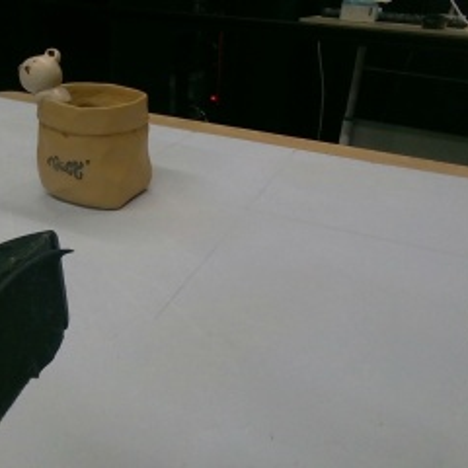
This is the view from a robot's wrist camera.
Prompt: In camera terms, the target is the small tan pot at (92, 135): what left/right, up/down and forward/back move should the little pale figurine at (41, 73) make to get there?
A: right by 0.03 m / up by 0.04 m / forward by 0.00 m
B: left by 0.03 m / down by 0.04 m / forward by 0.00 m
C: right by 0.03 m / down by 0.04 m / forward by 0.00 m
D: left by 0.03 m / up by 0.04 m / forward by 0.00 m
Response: C

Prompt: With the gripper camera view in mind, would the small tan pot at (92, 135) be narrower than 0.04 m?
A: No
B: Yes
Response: A

